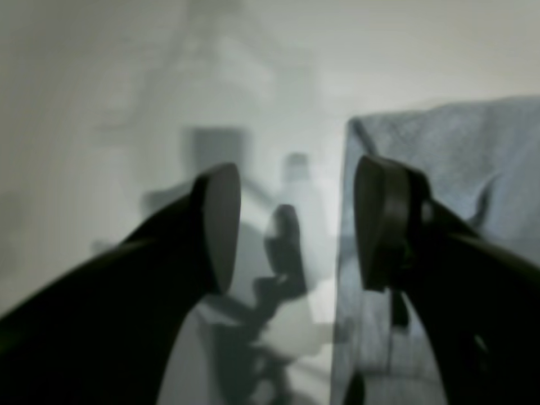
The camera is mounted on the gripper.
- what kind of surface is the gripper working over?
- A plain, pale surface
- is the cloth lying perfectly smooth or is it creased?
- It's creased, with visible folds and wrinkles.
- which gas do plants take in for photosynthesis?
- Carbon dioxide
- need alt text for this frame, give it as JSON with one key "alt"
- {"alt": "Two dark gripper fingers over a pale surface, with blue-grey fabric on the right and shadows on the left"}
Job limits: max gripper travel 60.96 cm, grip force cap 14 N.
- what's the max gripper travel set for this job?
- The max gripper travel is set to 60.96 cm.
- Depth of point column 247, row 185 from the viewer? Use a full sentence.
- The distance from the camera to point column 247, row 185 comes out to 21.3 cm.
